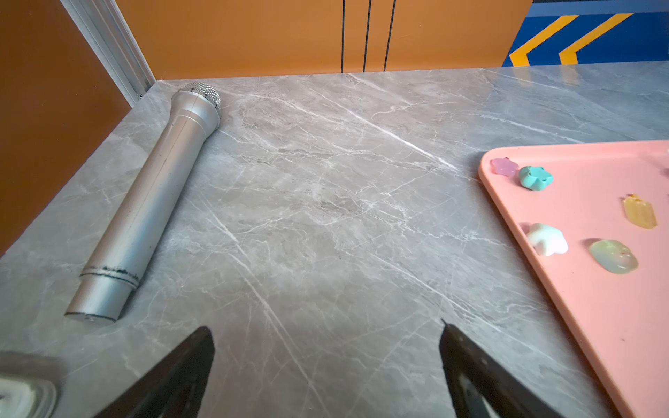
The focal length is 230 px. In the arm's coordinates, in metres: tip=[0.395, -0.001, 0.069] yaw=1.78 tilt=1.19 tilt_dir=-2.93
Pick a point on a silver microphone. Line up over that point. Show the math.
Silver microphone: pixel (112, 272)
Spot straight below the gripper: (328, 364)
Offset right in the picture: about -0.135 m
Offset up in the picture: about 0.043 m
Picture right, in the arm's axes = (cos(yaw), sin(yaw)) = (cos(1.78), sin(1.78)) = (-0.208, 0.978)
Picture up, in the arm's axes = (-sin(yaw), cos(yaw)) = (-0.978, -0.208)
Move = offset right * picture right + offset up * picture up = -0.135 * (-0.208, 0.978) + 0.043 * (-0.978, -0.208) = (-0.014, -0.141) m
New position = tip + move = (0.395, -0.001) + (-0.014, -0.141) = (0.381, -0.142) m
Distance to move = sqrt((-0.014)^2 + (-0.141)^2) = 0.142 m
Lined up already (within 0.02 m)? 0.142 >= 0.02, so no
